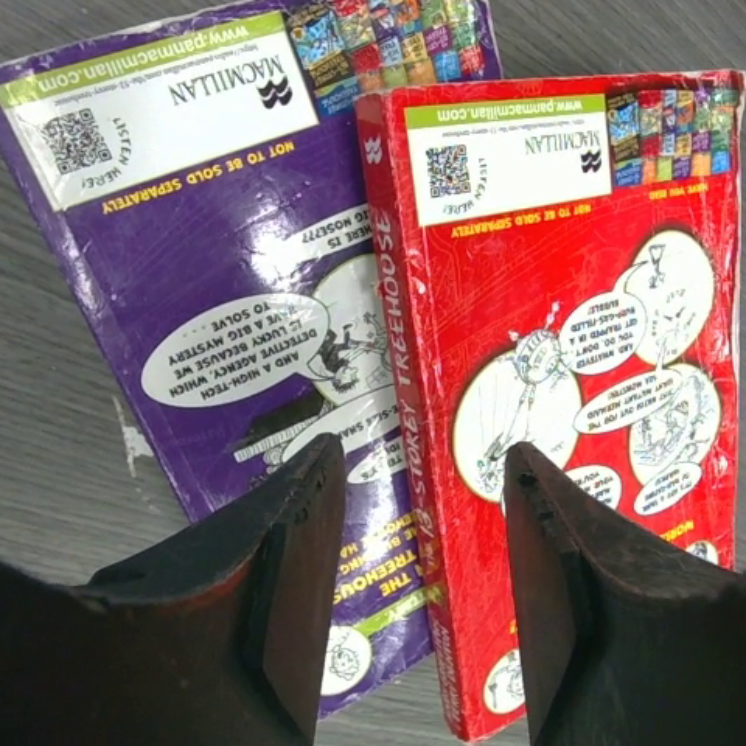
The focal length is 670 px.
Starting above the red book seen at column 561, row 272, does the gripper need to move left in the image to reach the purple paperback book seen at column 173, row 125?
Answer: Yes
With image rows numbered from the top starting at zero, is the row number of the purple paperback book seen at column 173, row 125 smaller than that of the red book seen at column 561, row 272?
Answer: Yes
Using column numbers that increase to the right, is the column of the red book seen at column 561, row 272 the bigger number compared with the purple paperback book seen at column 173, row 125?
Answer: Yes
